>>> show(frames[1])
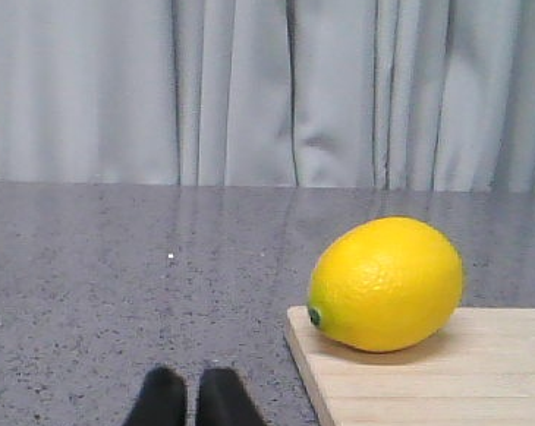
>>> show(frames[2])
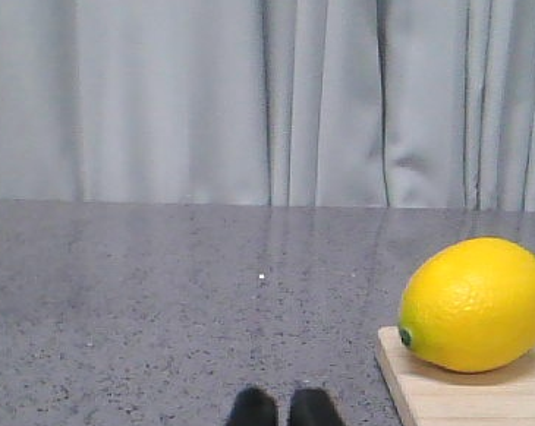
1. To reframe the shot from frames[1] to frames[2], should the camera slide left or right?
left
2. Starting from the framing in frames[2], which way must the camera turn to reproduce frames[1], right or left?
right
